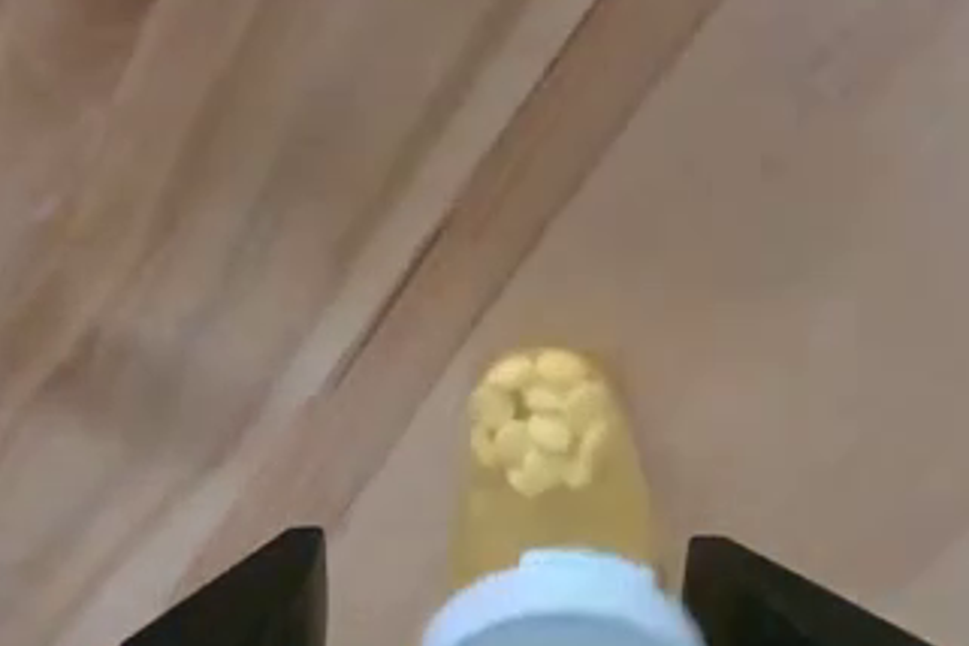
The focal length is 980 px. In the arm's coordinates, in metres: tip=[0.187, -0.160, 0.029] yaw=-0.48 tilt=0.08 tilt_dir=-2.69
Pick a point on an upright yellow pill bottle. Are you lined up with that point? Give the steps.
Upright yellow pill bottle: pixel (547, 590)
Spot straight below the gripper: (520, 585)
Gap right in the image: about 0.001 m
Gap up in the image: about 0.015 m
Image right, in the arm's axes = (cos(yaw), sin(yaw)) = (cos(-0.48), sin(-0.48)) = (0.887, -0.462)
Image up, in the arm's axes = (-sin(yaw), cos(yaw)) = (0.462, 0.887)
Move = gap right * image right + gap up * image up = 0.001 * (0.887, -0.462) + 0.015 * (0.462, 0.887) = (0.008, 0.013) m
New position = tip + move = (0.187, -0.160) + (0.008, 0.013) = (0.195, -0.147) m
Length of the move = sqrt(0.008^2 + 0.013^2) = 0.015 m
Lined up (within 0.02 m)? 0.015 < 0.02, so yes
